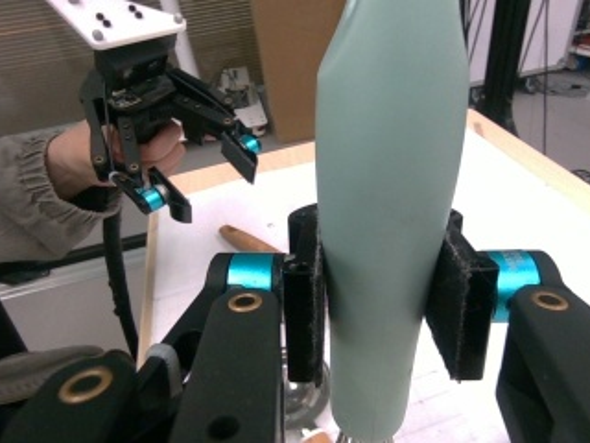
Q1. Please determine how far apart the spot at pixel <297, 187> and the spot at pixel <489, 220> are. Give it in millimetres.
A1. 262

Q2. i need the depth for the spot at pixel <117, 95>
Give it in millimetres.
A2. 293

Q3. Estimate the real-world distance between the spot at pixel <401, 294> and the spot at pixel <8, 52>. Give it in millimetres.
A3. 2738

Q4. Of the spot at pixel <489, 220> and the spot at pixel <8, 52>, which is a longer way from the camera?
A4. spot at pixel <8, 52>

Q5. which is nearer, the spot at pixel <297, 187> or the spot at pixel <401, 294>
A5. spot at pixel <401, 294>

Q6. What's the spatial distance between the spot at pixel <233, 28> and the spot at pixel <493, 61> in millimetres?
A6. 1561

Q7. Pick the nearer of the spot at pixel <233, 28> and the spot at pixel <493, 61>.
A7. spot at pixel <493, 61>

